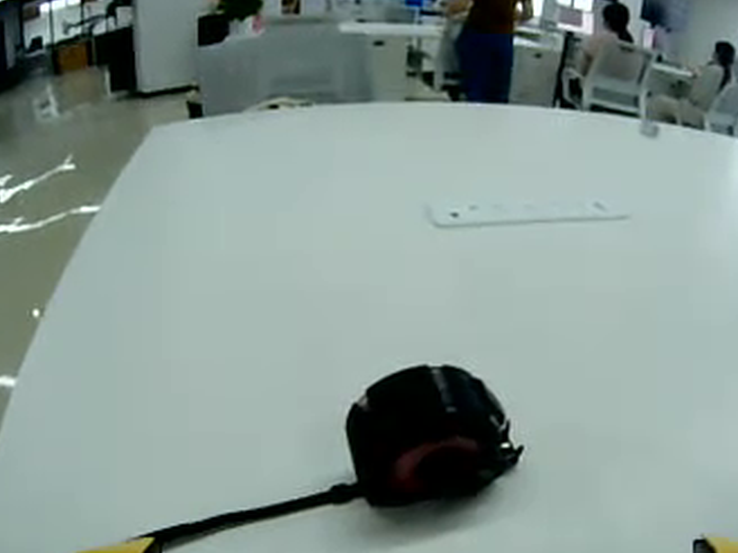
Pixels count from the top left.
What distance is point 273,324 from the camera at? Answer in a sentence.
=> Point 273,324 appears at a camera distance of 0.407 m.
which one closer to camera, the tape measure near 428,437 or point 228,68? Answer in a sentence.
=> Between the tape measure near 428,437 and point 228,68, the one closer to the camera is the tape measure near 428,437.
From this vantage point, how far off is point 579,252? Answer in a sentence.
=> Point 579,252 has a depth from the camera of 0.516 m.
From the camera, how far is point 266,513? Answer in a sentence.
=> In camera coordinates, point 266,513 has a depth of 0.259 m.
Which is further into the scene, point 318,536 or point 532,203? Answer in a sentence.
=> Of point 318,536 and point 532,203, the one farther from the camera is point 532,203.
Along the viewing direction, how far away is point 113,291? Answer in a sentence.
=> The distance from the camera to point 113,291 is 0.448 m.
